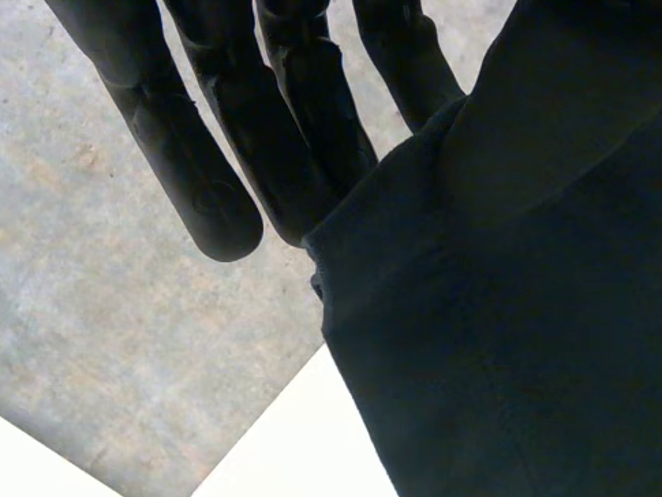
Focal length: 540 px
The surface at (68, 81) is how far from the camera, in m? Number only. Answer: 0.694
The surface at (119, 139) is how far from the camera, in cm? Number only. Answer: 71.4
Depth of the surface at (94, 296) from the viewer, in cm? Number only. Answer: 72.6
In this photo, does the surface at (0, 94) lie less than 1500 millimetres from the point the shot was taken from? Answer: yes
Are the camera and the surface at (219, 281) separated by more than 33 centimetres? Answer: yes
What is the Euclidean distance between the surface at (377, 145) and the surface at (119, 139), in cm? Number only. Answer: 35.3
